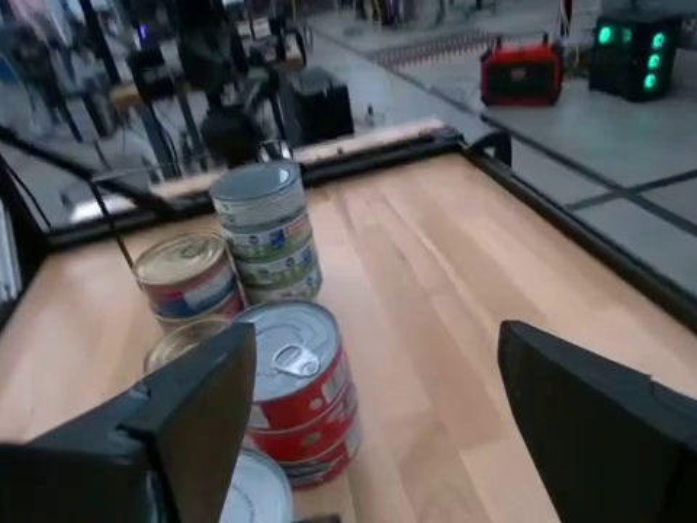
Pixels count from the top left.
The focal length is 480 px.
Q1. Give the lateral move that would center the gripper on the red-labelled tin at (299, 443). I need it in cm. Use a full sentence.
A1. In the left-right direction, the red-labelled tin at (299, 443) is displaced from the claw by 3.5cm left.

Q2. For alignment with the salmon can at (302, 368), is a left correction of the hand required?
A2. Yep

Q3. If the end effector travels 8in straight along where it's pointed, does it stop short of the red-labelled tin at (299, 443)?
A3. Nope

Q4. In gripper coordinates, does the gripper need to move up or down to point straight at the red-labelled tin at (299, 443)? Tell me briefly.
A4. You'd move down.

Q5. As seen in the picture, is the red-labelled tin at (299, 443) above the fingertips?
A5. Nope.

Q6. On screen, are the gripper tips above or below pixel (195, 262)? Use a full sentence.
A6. The gripper tips appear below pixel (195, 262) in the photo.

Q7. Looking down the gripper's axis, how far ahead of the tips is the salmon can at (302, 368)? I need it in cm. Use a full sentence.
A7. The approach-axis offset between the TCP and the salmon can at (302, 368) is 15.8cm.

